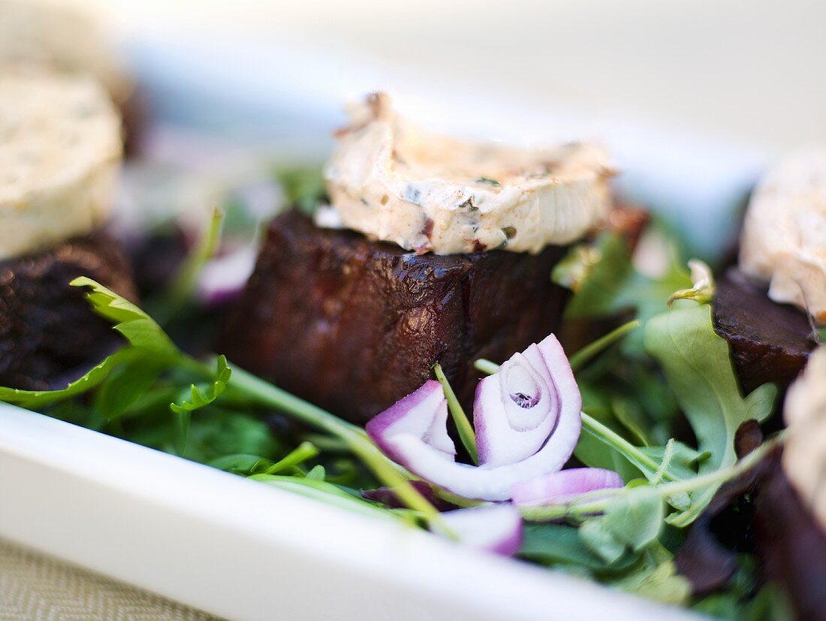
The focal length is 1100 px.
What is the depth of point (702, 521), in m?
0.153
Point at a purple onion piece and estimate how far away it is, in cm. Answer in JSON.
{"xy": [492, 429], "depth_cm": 16.3}
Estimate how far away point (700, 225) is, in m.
0.234
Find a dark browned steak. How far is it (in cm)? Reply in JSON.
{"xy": [382, 316], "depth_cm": 17.3}
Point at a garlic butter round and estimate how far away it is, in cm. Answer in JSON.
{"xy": [460, 189], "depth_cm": 16.8}
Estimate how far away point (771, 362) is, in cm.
16.6
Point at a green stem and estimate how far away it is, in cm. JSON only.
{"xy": [661, 490], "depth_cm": 15.4}
